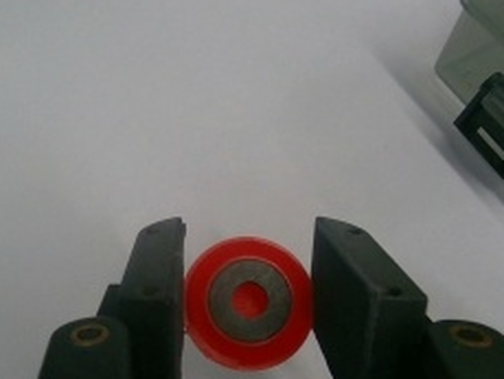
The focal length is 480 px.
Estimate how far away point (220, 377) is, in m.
0.140
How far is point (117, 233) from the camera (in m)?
0.158
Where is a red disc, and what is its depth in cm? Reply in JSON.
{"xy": [239, 255], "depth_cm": 8.9}
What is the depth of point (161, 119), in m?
0.173
